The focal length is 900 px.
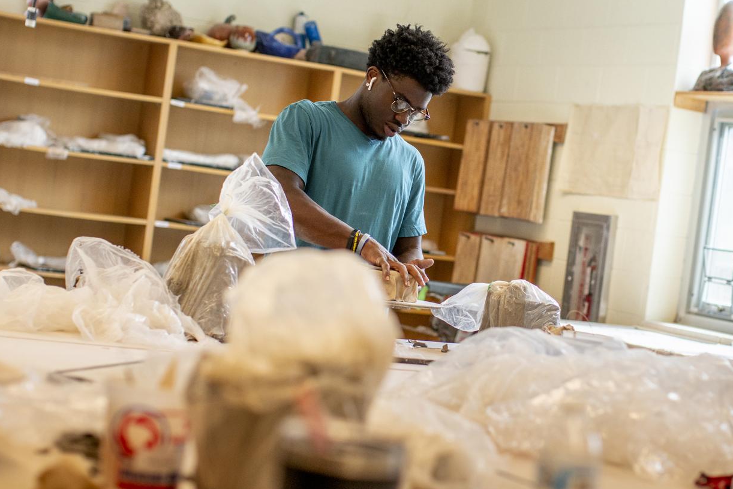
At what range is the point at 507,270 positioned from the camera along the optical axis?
483cm

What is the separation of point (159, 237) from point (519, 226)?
2005 mm

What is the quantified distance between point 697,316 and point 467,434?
140 inches

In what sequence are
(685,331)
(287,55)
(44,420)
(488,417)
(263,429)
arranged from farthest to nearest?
(287,55) > (685,331) > (488,417) > (44,420) > (263,429)

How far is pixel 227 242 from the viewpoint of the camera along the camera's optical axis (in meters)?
1.99

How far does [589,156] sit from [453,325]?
254cm

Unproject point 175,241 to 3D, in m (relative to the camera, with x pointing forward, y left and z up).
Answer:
(5.04, 1.07, 0.02)

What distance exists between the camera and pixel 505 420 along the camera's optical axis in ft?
4.11

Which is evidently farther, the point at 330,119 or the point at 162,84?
the point at 162,84

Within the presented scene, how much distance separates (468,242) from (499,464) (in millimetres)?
3991

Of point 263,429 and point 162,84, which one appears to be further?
point 162,84

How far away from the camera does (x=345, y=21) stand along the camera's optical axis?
5255 millimetres

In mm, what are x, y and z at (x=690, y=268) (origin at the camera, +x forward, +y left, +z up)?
(4359, -1565, -116)

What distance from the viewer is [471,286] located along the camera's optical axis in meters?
2.29

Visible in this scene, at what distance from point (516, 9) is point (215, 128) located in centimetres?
185

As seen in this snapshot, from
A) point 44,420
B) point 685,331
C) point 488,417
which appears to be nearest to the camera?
point 44,420

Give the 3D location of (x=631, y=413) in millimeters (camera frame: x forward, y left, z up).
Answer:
(1251, -369, -235)

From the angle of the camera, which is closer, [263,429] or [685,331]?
[263,429]

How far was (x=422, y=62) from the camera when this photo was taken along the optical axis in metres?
2.68

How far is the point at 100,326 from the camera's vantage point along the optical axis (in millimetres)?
1758

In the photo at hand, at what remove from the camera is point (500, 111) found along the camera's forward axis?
524 cm

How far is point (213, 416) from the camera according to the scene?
0.80 metres

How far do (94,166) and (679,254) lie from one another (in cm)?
305
